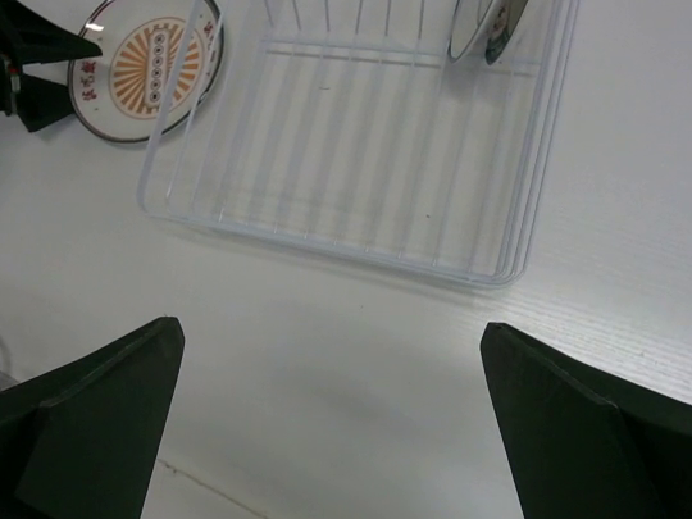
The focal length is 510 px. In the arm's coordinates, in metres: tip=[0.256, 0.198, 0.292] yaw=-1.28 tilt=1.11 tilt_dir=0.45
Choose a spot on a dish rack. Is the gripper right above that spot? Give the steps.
Dish rack: pixel (354, 126)
Spot straight below the gripper: (435, 360)
Offset right in the picture ≈ -0.067 m
Offset up in the picture ≈ 0.224 m
Picture right, in the arm's axes = (cos(yaw), sin(yaw)) = (cos(-1.28), sin(-1.28)) = (0.287, -0.958)
Picture up, in the arm's axes = (-sin(yaw), cos(yaw)) = (0.958, 0.287)
Move = offset right × picture right + offset up × picture up = -0.067 × (0.287, -0.958) + 0.224 × (0.958, 0.287) = (0.195, 0.128) m
New position = tip + move = (0.256, 0.198) + (0.195, 0.128) = (0.451, 0.326) m
Length of the move = √(0.195² + 0.128²) = 0.233 m
Lined up (within 0.02 m)? 0.233 ≥ 0.02, so no
